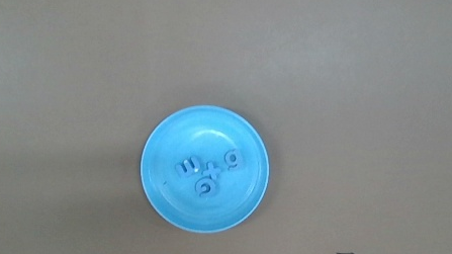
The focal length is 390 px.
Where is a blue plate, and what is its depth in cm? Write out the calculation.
Position in the image: (204, 163)
Opposite edges: (141, 169), (268, 169)
Apparent size = 268 - 141 = 127 px
True size ~ 19.7 cm
Depth = focal length * true size / apparent size = 390 * 19.7 / 127 = 60.5 cm
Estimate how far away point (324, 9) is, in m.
0.616
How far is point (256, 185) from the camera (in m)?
0.619
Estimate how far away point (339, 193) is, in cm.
63.5
